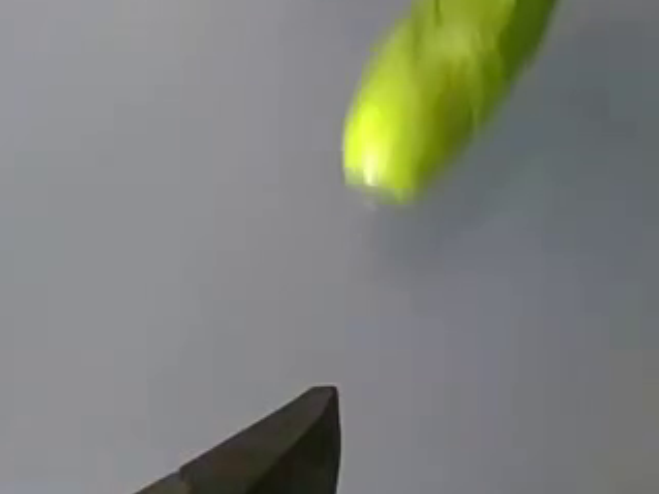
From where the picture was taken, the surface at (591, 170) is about 0.209 metres away.
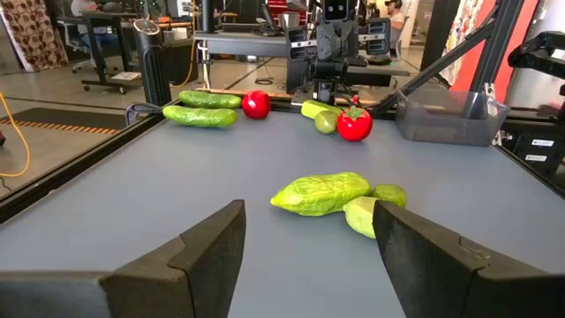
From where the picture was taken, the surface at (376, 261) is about 0.310 metres away.
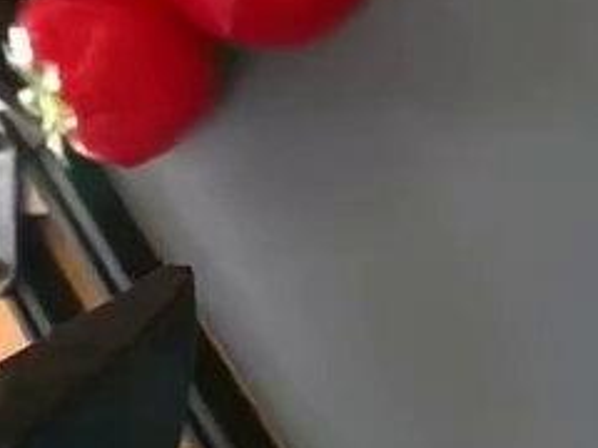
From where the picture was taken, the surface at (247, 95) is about 0.311 metres away.
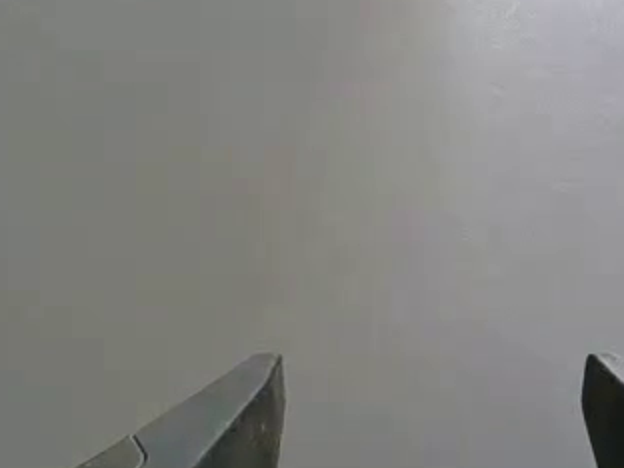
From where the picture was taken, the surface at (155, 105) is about 0.223 metres away.
